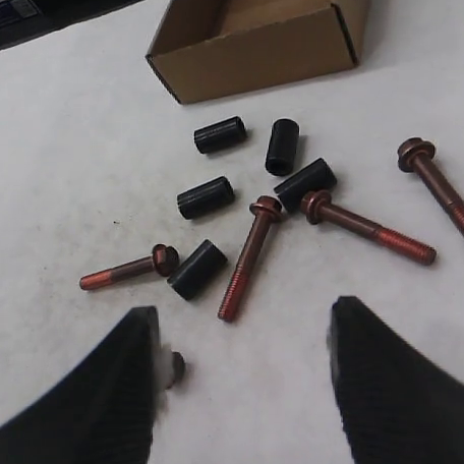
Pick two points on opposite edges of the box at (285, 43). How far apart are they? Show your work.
True size ~ 15.4 cm
Edge pixels: (152, 43), (361, 43)
Size in the image = 361 - 152 = 209 px
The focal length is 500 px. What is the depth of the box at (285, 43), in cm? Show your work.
Distance = focal length * true size / size in the image = 500 * 15.4 / 209 = 36.8 cm
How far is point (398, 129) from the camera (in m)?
0.288
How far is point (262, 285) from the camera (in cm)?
26.7
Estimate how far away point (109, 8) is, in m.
0.597
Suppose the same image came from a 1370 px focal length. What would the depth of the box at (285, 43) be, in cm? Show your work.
Distance = focal length * true size / size in the image = 1370 * 15.4 / 209 = 100.9 cm
